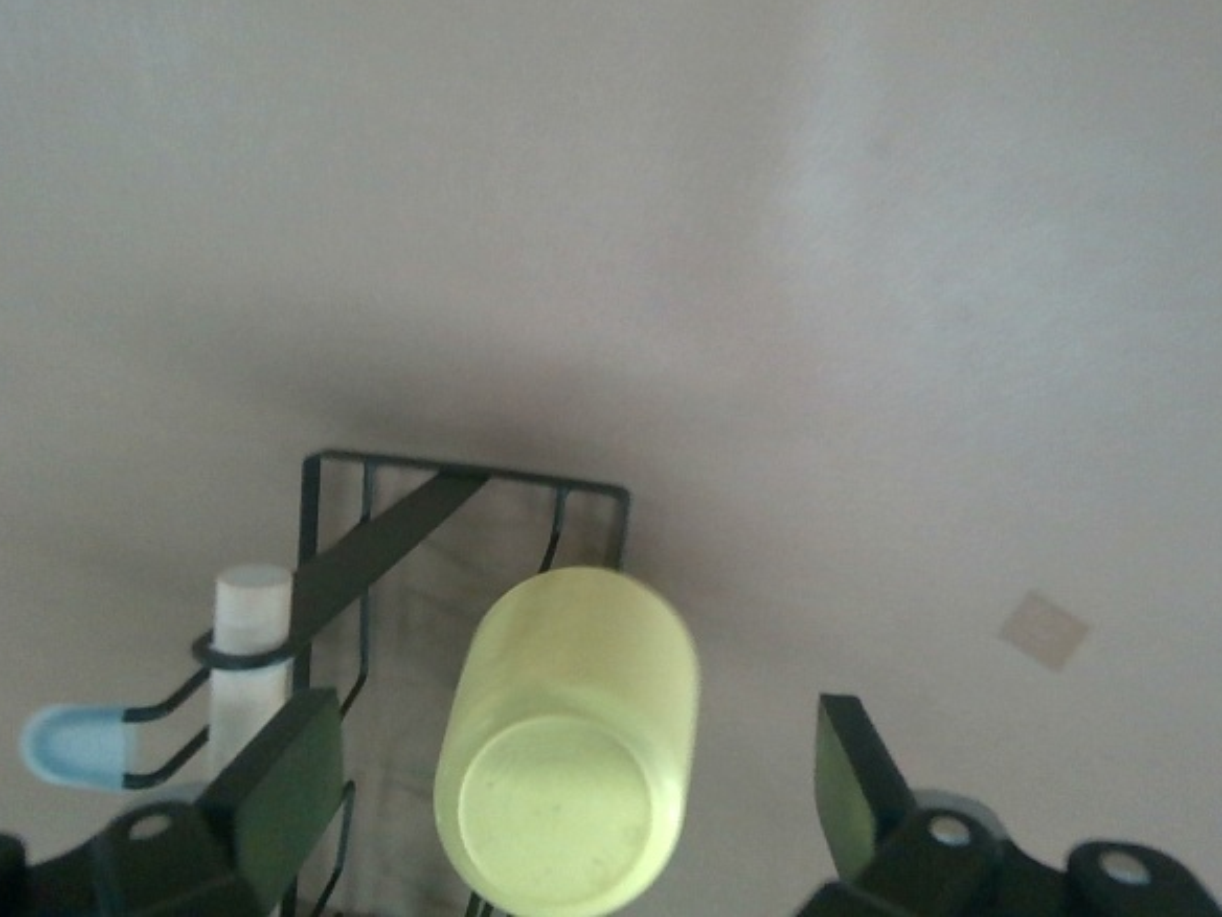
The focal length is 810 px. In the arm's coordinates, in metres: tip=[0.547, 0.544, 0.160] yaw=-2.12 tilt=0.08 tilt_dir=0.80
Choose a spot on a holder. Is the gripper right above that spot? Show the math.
Holder: pixel (417, 520)
Going straight down, the gripper lands at: (623, 594)
Gap right in the image ≈ -0.074 m
Gap up in the image ≈ 0.014 m
Image right, in the arm's axes = (cos(yaw), sin(yaw)) = (cos(-2.12), sin(-2.12)) = (-0.522, -0.853)
Image up, in the arm's axes = (-sin(yaw), cos(yaw)) = (0.853, -0.522)
Move = gap right × image right + gap up × image up = -0.074 × (-0.522, -0.853) + 0.014 × (0.853, -0.522) = (0.051, 0.056) m
Goal = tip + move = (0.547, 0.544) + (0.051, 0.056) = (0.598, 0.600) m
Length of the move = √(0.051² + 0.056²) = 0.076 m
Lined up (within 0.02 m)? 0.076 ≥ 0.02, so no
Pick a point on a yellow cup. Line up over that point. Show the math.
Yellow cup: pixel (570, 740)
Going straight down, the gripper lands at: (623, 594)
Gap right in the image ≈ -0.007 m
Gap up in the image ≈ -0.017 m
Image right, in the arm's axes = (cos(yaw), sin(yaw)) = (cos(-2.12), sin(-2.12)) = (-0.522, -0.853)
Image up, in the arm's axes = (-sin(yaw), cos(yaw)) = (0.853, -0.522)
Move = gap right × image right + gap up × image up = -0.007 × (-0.522, -0.853) + (-0.017) × (0.853, -0.522) = (-0.011, 0.015) m
Goal = tip + move = (0.547, 0.544) + (-0.011, 0.015) = (0.536, 0.559) m
Length of the move = √((-0.011)² + 0.015²) = 0.019 m
Lined up before the move (within 0.02 m)? 0.019 < 0.02, so yes
